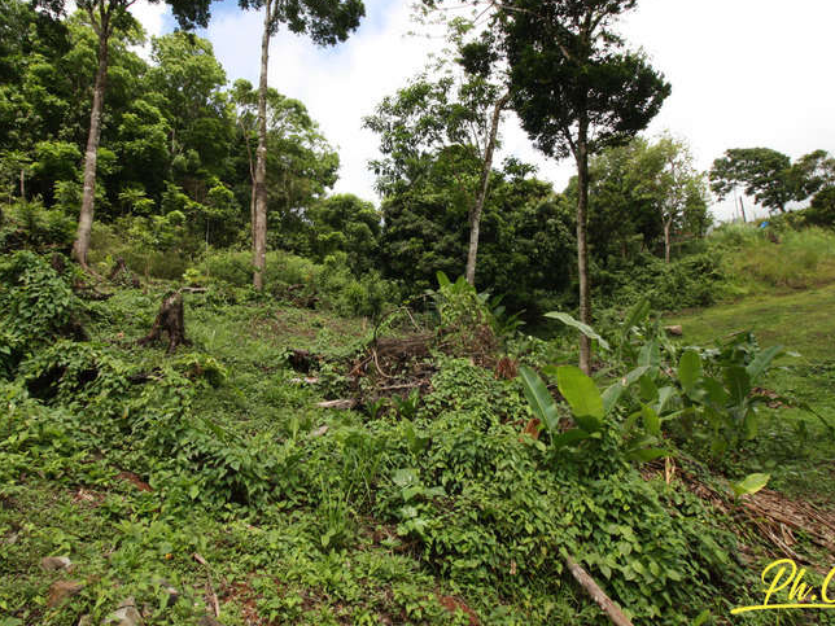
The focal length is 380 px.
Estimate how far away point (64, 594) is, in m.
1.496
